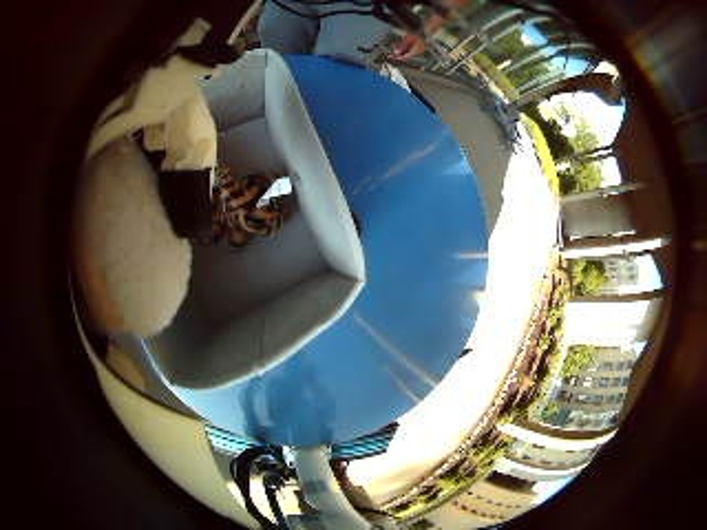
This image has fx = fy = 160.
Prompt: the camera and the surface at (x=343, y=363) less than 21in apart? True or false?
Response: true

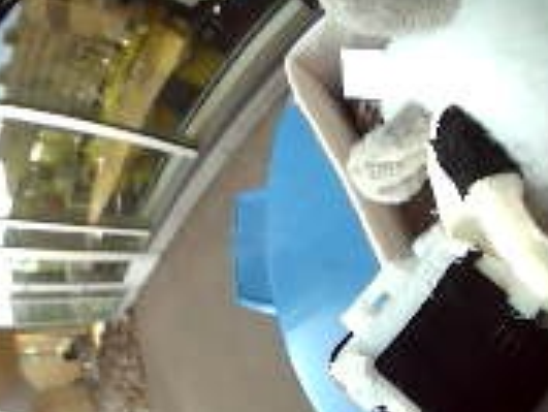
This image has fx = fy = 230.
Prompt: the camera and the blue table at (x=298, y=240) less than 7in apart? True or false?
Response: false

